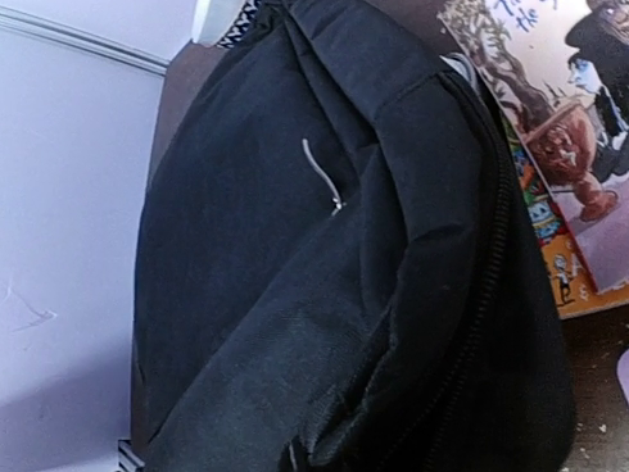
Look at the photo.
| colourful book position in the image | (616, 113) |
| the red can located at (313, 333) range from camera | Not in this picture |
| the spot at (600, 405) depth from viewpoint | 0.164 m |
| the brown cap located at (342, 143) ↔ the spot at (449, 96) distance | No brown cap in view |
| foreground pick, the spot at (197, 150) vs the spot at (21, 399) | The spot at (197, 150) |
